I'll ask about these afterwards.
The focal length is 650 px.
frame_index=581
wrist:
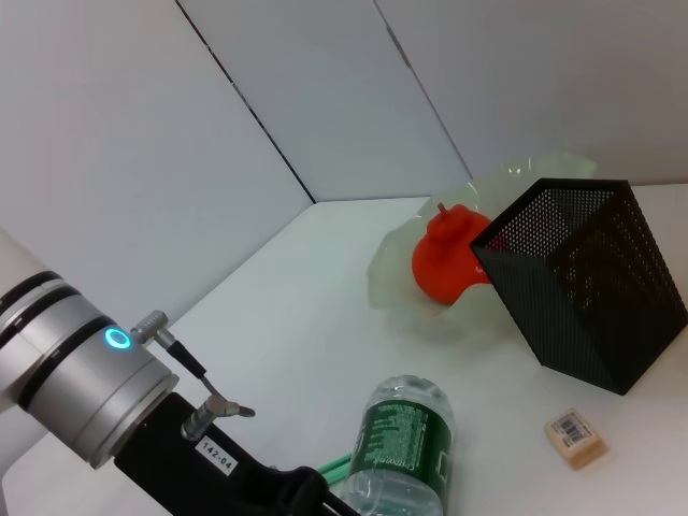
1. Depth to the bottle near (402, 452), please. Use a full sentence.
The distance from the camera to the bottle near (402, 452) is 385 mm.
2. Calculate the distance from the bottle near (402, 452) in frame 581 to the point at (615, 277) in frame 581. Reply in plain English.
Straight-line distance, the bottle near (402, 452) in frame 581 to the point at (615, 277) in frame 581: 160 mm.
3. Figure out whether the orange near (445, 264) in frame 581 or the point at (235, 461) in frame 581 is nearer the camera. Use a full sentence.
For the point at (235, 461) in frame 581 versus the orange near (445, 264) in frame 581, closer to the camera is the point at (235, 461) in frame 581.
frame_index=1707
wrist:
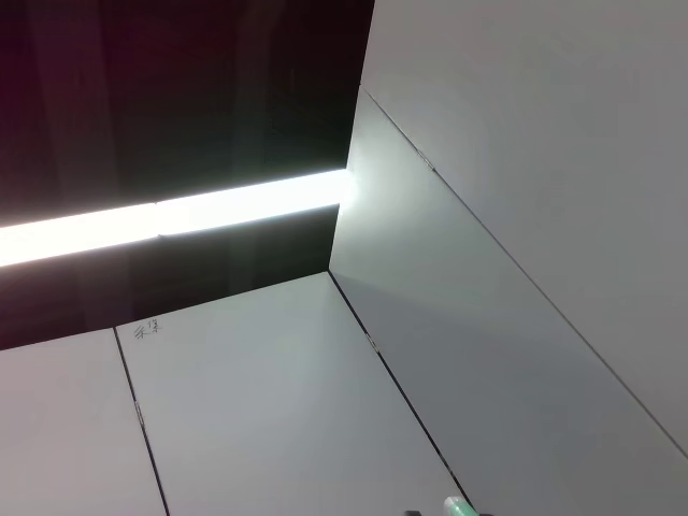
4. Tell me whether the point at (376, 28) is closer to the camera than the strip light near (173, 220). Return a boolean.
true
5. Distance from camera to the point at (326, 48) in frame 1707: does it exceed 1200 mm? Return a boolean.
true
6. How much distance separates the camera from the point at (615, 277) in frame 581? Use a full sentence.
The point at (615, 277) in frame 581 lies at roughly 380 mm from the camera.
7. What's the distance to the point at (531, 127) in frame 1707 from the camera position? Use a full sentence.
The picture puts the point at (531, 127) in frame 1707 at a depth of 709 mm.
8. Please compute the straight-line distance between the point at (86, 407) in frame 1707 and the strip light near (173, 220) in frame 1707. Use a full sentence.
The segment joining the point at (86, 407) in frame 1707 and the strip light near (173, 220) in frame 1707 has a length of 1094 mm.
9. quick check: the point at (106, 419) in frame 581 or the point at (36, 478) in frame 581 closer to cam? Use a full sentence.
Checking the point at (106, 419) in frame 581 against the point at (36, 478) in frame 581, the one with less depth is the point at (106, 419) in frame 581.
